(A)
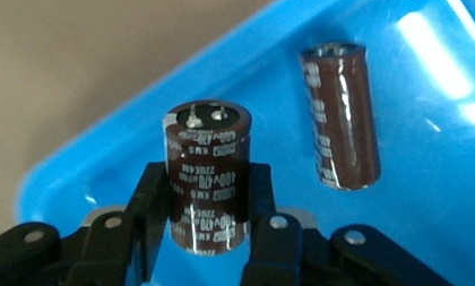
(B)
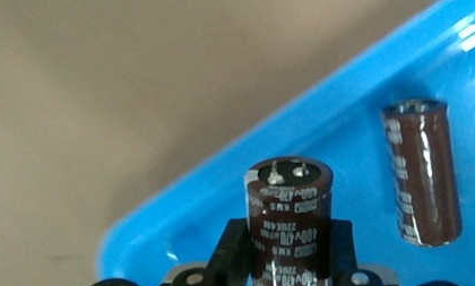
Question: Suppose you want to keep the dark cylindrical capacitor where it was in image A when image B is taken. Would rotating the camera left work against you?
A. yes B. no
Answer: A

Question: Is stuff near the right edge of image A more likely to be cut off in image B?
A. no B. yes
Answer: B

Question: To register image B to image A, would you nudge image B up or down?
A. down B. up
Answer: B

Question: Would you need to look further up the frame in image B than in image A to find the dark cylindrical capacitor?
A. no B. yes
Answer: A

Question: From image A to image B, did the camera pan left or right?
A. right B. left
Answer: B

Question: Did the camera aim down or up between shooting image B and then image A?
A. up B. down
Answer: B

